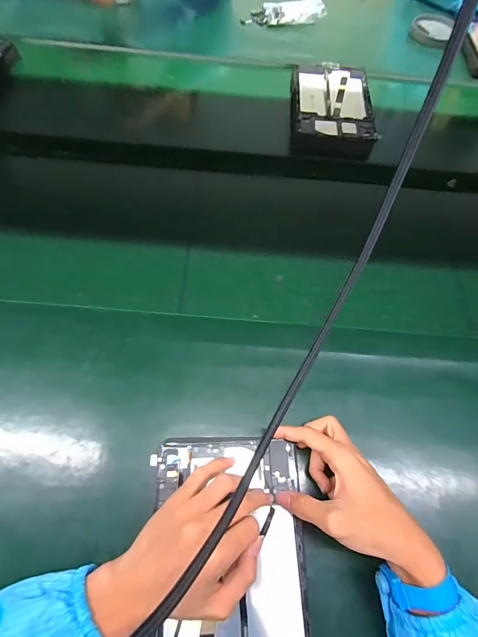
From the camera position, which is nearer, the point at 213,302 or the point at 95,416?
the point at 95,416

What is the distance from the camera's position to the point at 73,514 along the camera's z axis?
37.7 cm

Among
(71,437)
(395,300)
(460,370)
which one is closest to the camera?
(71,437)

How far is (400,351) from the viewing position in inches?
19.28

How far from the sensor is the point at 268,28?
805 millimetres

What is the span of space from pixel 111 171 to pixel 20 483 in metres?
0.668

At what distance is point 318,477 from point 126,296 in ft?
1.184

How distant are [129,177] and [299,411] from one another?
669 millimetres

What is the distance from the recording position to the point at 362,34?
0.995 metres

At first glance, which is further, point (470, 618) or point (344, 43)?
point (344, 43)

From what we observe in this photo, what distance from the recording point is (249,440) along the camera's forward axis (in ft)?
1.267

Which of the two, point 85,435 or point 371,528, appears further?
point 85,435

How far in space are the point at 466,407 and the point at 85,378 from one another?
19.47 inches

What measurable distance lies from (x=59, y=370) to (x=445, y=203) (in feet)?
2.080

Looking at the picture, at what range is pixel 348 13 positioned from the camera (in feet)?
3.210

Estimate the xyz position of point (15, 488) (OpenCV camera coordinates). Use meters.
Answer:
(-0.253, 0.192, 0.381)

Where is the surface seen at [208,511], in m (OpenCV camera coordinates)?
(-0.028, 0.173, 0.302)

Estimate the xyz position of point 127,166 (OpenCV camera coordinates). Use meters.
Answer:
(-0.256, -0.350, 0.775)

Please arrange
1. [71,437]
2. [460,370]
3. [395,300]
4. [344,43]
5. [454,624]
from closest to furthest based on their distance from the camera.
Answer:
1. [454,624]
2. [71,437]
3. [460,370]
4. [395,300]
5. [344,43]

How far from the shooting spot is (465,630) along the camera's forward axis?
271mm

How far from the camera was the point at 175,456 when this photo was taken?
1.238ft

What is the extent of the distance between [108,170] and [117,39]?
44.3cm

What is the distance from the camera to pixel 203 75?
1048 millimetres
